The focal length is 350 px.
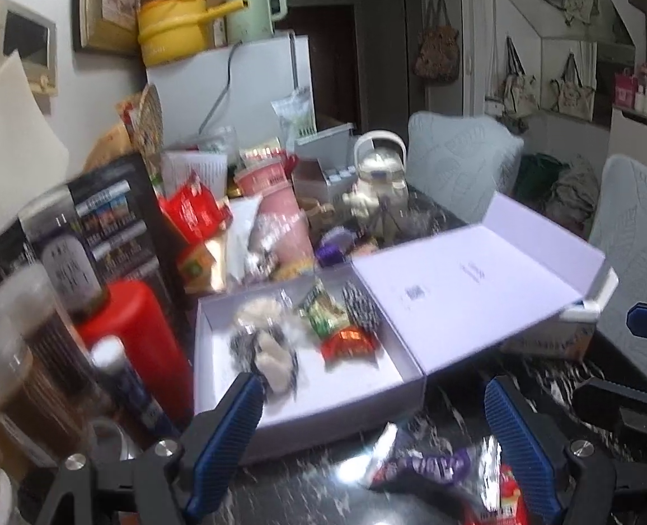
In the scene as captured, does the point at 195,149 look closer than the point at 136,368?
No

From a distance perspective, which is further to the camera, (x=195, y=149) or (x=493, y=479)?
(x=195, y=149)

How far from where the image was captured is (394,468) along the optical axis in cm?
24.7

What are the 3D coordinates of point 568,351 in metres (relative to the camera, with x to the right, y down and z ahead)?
(0.295, 0.107, 0.330)

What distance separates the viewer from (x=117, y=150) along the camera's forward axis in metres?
0.351

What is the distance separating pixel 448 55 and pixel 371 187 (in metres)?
1.874

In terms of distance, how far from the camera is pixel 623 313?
46.7 centimetres

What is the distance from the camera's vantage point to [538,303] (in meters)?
0.326

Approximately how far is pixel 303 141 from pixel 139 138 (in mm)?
325

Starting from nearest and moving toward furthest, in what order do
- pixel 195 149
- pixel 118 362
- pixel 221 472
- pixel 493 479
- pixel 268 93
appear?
pixel 221 472 → pixel 493 479 → pixel 118 362 → pixel 195 149 → pixel 268 93

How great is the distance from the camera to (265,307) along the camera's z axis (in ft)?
1.300

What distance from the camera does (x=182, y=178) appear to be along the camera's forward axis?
22.83 inches

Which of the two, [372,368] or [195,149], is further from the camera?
[195,149]

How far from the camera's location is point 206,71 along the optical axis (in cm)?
87.9

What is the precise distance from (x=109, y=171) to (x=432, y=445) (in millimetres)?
461

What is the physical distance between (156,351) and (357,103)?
3.914 metres

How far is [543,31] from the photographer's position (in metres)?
1.566

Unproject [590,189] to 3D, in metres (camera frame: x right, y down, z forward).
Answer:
(1.562, -0.475, 1.559)

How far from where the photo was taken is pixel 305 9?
9.984 feet

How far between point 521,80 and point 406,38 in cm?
142.7

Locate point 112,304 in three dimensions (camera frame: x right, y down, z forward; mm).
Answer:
(-209, 37, 290)

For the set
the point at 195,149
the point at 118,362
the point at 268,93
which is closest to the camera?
the point at 118,362
